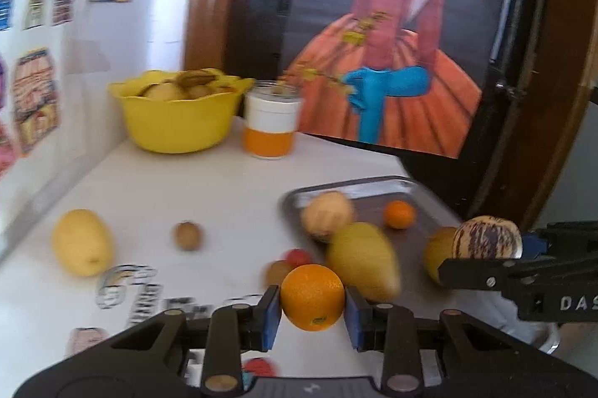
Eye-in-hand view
**Question:** To pass between the small orange near (398, 214) and the small brown round fruit near (187, 233) without going around either, which side of the small orange near (398, 214) should the fingers skim past, right or left?
**Answer:** left

**Question:** Leave the leftmost of the two items and take the other. Which one gets taken, the small brown round fruit near (187, 233) or the small orange near (398, 214)?
**Answer:** the small orange

